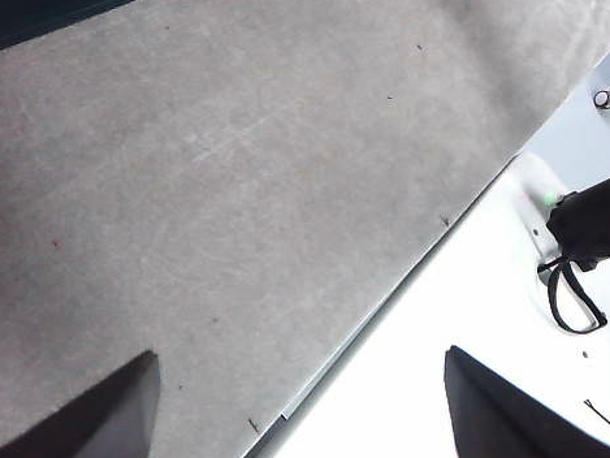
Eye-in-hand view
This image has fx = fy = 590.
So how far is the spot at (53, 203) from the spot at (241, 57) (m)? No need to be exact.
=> Approx. 0.17 m.
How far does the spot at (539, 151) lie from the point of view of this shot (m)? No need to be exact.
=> Approx. 0.56 m.
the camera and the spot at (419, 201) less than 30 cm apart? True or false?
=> False.
